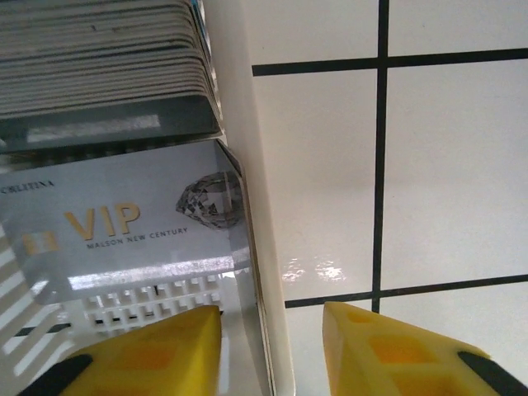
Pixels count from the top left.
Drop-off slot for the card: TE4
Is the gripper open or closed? Open
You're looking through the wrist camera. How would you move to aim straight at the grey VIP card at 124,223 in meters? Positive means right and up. [-0.057, +0.008]
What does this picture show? A yellow gripper is over a white basket holding a row of cards, with a grey VIP card at the front, next to a white tiled surface with dark lines.
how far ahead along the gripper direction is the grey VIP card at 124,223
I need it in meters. 0.042
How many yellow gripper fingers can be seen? There are two yellow gripper fingers.
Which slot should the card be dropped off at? TE4
